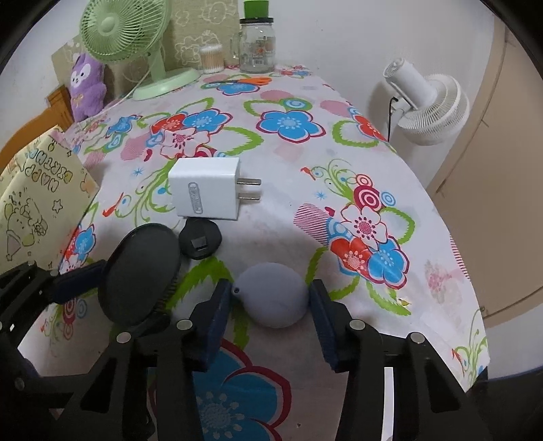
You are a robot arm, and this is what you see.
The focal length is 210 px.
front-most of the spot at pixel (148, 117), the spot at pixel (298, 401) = the spot at pixel (298, 401)
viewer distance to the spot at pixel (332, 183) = 171 mm
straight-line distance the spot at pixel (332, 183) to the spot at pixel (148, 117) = 307 mm
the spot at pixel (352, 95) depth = 554 mm
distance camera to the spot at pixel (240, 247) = 139 mm
